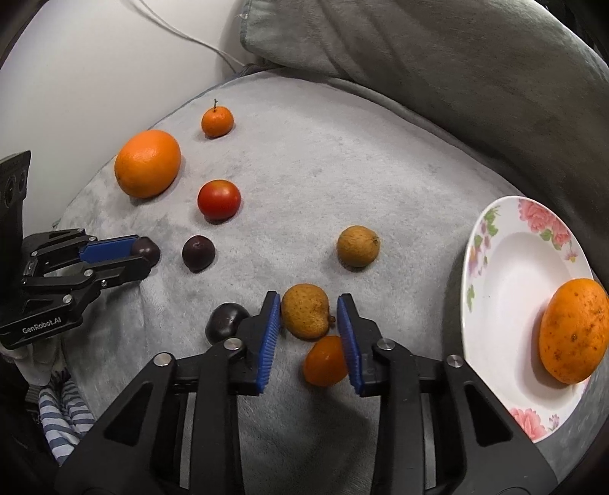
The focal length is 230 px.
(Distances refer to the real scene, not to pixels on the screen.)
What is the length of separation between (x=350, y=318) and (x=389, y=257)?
0.064m

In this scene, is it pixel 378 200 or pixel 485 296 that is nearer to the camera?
pixel 485 296

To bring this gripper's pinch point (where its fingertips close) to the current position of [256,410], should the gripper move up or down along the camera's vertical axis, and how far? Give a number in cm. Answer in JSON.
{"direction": "down", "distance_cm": 5.6}

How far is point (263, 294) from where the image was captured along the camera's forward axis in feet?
0.455

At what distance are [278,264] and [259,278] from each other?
0.015m

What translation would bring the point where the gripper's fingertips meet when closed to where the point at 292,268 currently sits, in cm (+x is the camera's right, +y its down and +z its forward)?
(-0.9, -1.9, 1.7)

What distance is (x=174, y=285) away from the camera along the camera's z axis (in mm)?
143

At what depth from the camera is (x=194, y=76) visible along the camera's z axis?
281 millimetres

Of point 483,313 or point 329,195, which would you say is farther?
point 329,195

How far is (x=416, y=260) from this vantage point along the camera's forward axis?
0.465ft

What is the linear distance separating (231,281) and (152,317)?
65 millimetres

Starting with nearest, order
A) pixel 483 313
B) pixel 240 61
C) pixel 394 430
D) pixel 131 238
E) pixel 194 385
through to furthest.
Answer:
pixel 394 430, pixel 194 385, pixel 483 313, pixel 131 238, pixel 240 61

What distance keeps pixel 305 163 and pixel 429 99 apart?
0.157m

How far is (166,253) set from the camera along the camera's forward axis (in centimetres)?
15.6

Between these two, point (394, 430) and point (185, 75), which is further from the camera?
point (185, 75)

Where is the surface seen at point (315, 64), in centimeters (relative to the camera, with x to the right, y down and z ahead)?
(1.4, -24.5, 26.1)

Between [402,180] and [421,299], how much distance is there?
9.8 centimetres

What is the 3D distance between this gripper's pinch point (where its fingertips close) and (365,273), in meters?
0.041

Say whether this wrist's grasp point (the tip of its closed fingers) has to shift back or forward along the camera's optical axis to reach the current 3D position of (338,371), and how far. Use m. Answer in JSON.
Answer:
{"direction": "back", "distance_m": 0.031}

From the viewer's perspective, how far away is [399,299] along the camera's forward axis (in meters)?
0.130

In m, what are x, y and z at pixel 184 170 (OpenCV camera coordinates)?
(-0.123, -0.071, 0.208)

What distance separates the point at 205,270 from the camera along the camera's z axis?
0.487 ft

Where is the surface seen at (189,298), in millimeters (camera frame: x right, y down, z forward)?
(-76, 38, 137)

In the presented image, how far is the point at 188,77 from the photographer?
0.905ft

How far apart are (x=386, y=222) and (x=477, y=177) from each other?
11.8cm

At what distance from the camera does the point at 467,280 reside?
3.95 inches

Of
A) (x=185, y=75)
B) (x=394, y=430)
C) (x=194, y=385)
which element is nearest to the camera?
(x=394, y=430)
